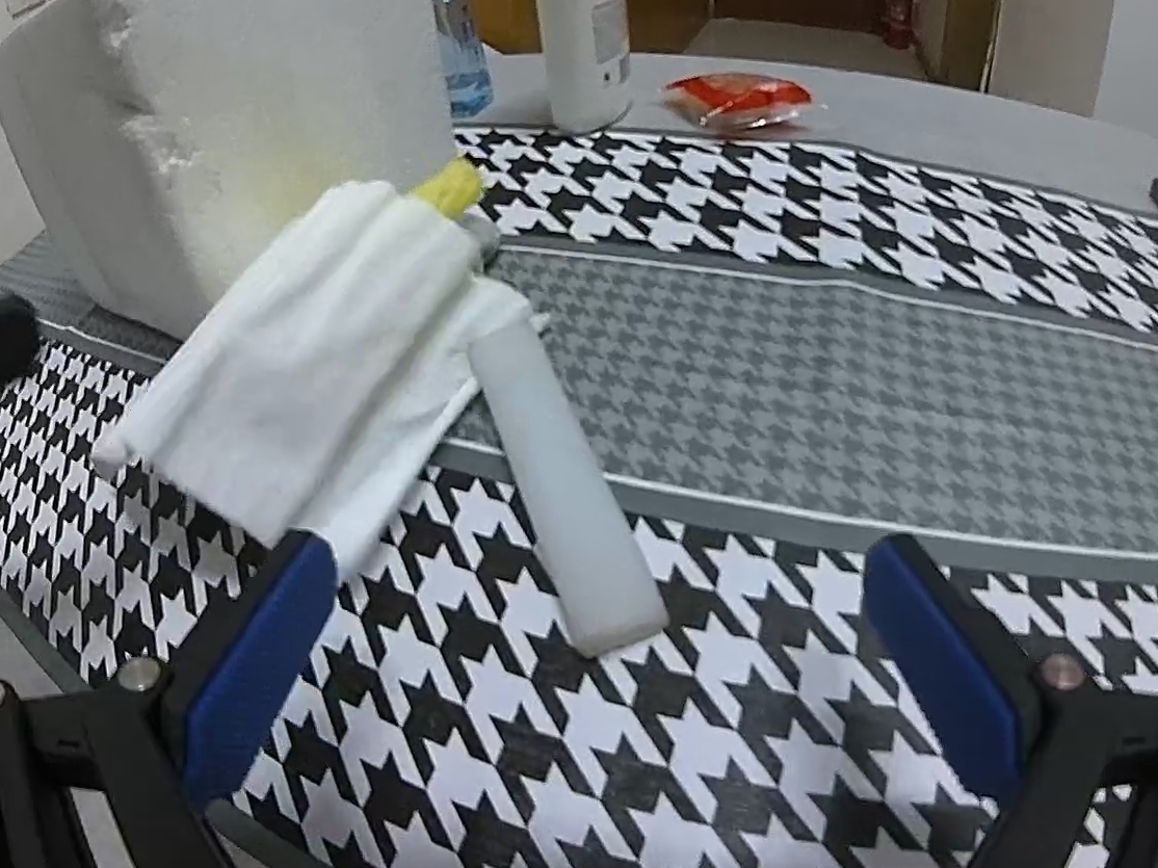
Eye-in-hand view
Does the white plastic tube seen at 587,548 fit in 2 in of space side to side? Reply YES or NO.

YES

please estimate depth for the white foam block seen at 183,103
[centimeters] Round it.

17 cm

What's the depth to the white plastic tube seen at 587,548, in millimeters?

150 mm

